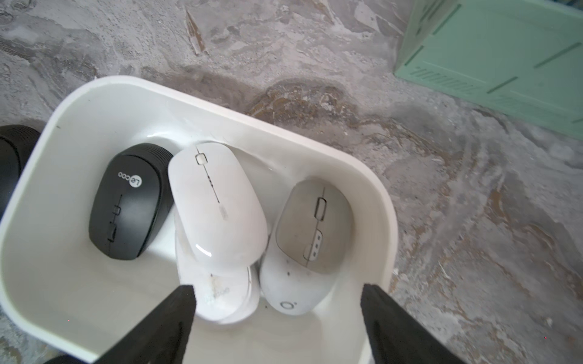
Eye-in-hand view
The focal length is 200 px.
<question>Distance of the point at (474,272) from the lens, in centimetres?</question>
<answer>19 cm</answer>
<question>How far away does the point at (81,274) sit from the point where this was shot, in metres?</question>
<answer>0.16 m</answer>
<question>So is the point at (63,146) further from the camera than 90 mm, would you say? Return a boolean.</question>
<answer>true</answer>
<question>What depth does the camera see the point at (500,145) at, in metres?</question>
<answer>0.21 m</answer>
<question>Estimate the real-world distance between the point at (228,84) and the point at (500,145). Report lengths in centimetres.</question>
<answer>29 cm</answer>
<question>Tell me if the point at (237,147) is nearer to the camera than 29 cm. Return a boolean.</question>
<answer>true</answer>
